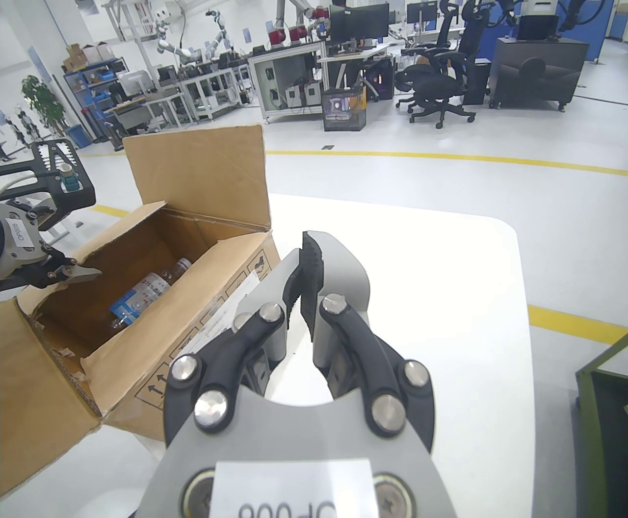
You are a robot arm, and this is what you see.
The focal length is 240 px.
- Checking: how far is point <345, 52> from the box seen at <197, 172>? Give it in millimetres. Digits only.
= 3359
- Checking: how far is point <554, 147> from point <239, 498>? Give it in millimetres. Digits only.
= 2818
- Checking: how far is point <448, 113> from point <175, 267>? Give it in millimetres. Digits only.
= 3367
- Checking: how far is point <366, 349> from point <191, 116>? Give it in millimetres. Digits only.
= 5855
- Estimate the distance between the camera and the box seen at <197, 172>. Give it in millimetres. Digits only.
= 329
- In terms of distance to the camera, which is greater: point <366, 349> or point <448, 113>?
= point <448, 113>
- Looking at this photo, what's the depth of point <554, 147>? Give it in millimetres. Digits only.
= 1752
- How far is point <175, 267> from me, looking through this camera? Give it in millimetres. Digits only.
= 459
